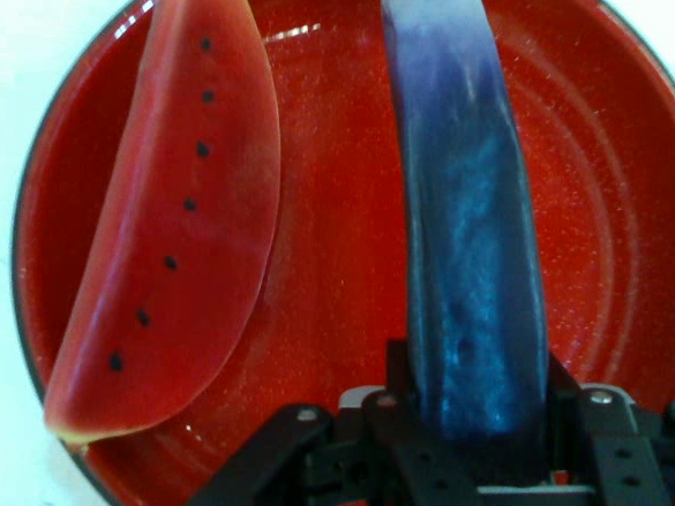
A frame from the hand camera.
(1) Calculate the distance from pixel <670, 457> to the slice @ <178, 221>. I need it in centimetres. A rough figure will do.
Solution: Somewhere around 14 cm.
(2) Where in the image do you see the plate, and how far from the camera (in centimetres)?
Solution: <338, 257>, 27 cm
